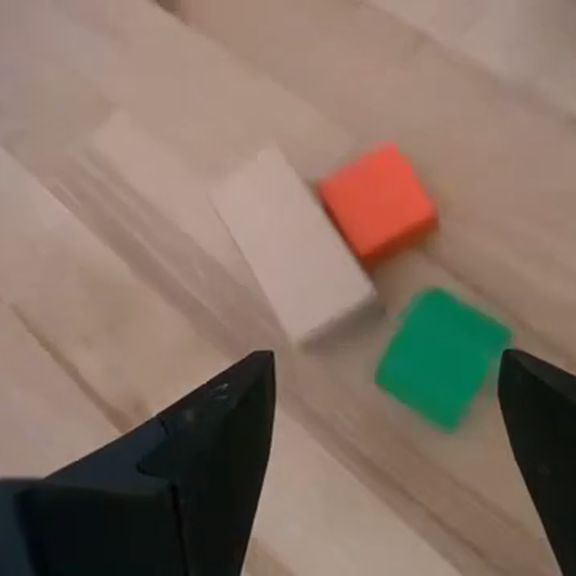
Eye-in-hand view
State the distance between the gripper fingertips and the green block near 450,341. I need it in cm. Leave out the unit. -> 4.2
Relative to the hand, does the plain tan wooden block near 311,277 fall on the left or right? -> left
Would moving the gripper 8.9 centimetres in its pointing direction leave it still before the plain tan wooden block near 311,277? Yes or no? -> No
